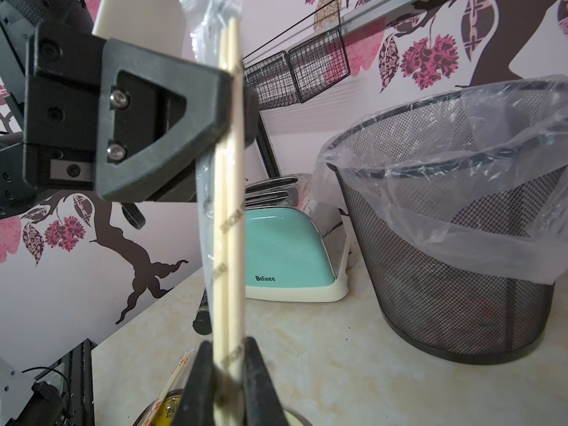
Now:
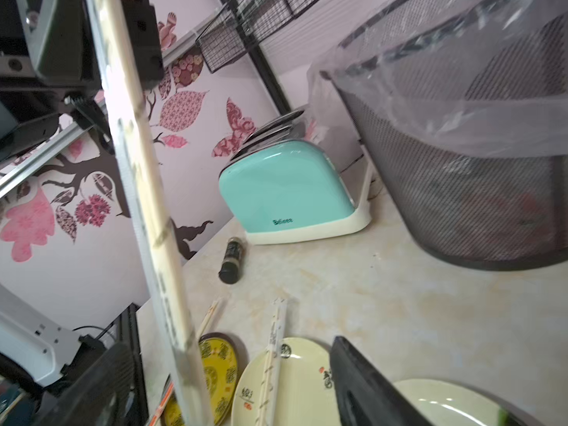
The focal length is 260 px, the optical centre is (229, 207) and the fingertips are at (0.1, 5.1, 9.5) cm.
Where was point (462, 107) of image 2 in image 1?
[448, 227]
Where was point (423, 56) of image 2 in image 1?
[422, 181]
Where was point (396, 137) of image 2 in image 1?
[385, 231]
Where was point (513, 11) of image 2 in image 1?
[495, 171]
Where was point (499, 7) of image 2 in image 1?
[484, 164]
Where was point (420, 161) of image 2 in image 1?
[404, 257]
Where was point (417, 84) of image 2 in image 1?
[413, 200]
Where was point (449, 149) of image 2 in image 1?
[432, 256]
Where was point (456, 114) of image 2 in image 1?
[443, 231]
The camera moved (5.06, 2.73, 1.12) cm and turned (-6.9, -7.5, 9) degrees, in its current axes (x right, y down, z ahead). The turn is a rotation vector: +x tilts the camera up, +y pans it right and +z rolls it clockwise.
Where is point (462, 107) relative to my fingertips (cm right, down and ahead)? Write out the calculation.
Same point in image 1: (448, 227)
Lens distortion: small
Corrected for the turn = (448, 227) rotated by (6.9, 7.5, -9) degrees = (513, 154)
Disparity in x = 513 - 462 = 51 px
Pixels from centre = 513 - 229 = 284 px
Depth = (focal length · move right - pixels from centre · move ahead) / disparity = (260 · 5.06 - 284 · 1.12) / 51 = (1315.6 - 318.08) / 51 = 997.52 / 51 = 19.6 cm
Right of the camera ≈ 17.6 cm
Down from the camera ≈ -7.0 cm
Offset = (right, down, depth) - fingertips = (17.6, -7.0, 19.6) - (0.1, 5.1, 9.5) = (17.5, -12.1, 10.1) cm
Would the fingertips close on that exact spot? no
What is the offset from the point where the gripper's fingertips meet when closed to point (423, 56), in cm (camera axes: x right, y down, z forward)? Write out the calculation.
Same point in image 1: (422, 181)
Lens distortion: small
Corrected for the turn = (422, 181) rotated by (6.9, 7.5, -9) degrees = (477, 106)
Disparity in x = 477 - 423 = 54 px
Pixels from centre = 477 - 229 = 248 px
Depth = (focal length · move right - pixels from centre · move ahead) / disparity = (260 · 5.06 - 248 · 1.12) / 54 = (1315.6 - 277.76) / 54 = 1037.84 / 54 = 19.2 cm
Right of the camera ≈ 14.4 cm
Down from the camera ≈ -10.3 cm
Offset = (right, down, depth) - fingertips = (14.4, -10.3, 19.2) - (0.1, 5.1, 9.5) = (14.3, -15.4, 9.7) cm
Would the fingertips close on that exact spot? no
